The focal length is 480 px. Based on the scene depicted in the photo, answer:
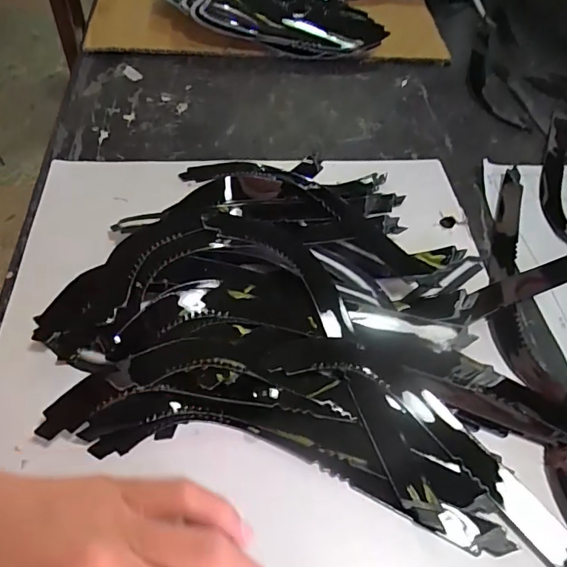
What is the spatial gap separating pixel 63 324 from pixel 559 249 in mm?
346

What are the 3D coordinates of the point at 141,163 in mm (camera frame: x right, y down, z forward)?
(-115, -97, 381)

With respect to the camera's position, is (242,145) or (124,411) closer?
(124,411)

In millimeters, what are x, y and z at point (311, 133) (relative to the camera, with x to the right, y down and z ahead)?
(25, -132, 417)

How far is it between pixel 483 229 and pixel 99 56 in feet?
1.320

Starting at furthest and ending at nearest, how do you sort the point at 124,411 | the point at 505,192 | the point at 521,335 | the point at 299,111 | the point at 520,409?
the point at 299,111
the point at 505,192
the point at 521,335
the point at 520,409
the point at 124,411

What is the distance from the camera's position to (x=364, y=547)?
0.234m

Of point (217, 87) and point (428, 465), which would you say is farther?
point (217, 87)

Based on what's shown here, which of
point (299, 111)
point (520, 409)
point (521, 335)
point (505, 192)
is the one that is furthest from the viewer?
point (299, 111)

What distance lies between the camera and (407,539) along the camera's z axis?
236mm

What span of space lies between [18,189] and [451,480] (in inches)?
57.95

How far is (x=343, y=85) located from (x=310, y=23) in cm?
8.1

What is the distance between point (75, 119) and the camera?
1.361 feet

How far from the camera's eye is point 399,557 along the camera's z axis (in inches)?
9.13

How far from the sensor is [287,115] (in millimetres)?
434

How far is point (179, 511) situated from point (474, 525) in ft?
0.490

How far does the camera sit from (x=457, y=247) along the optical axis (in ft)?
1.120

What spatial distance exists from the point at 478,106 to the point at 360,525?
400 millimetres

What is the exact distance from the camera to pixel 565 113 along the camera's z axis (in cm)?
47.7

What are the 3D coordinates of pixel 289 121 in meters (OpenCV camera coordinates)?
(0.005, -0.147, 0.429)

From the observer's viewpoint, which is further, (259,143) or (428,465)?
(259,143)

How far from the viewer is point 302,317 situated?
0.289 metres

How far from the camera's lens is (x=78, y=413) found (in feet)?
0.793
